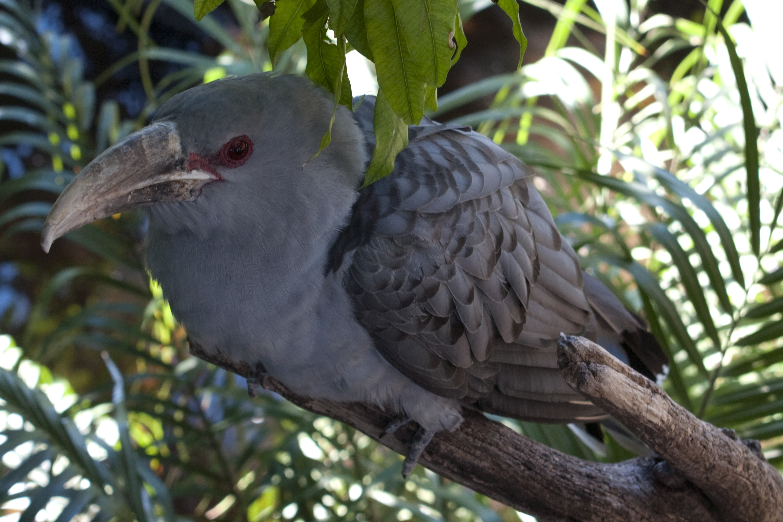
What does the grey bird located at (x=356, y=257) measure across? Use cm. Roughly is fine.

18 cm

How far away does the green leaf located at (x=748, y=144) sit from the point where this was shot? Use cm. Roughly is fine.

53 cm

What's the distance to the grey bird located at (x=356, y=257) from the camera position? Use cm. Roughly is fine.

49 cm

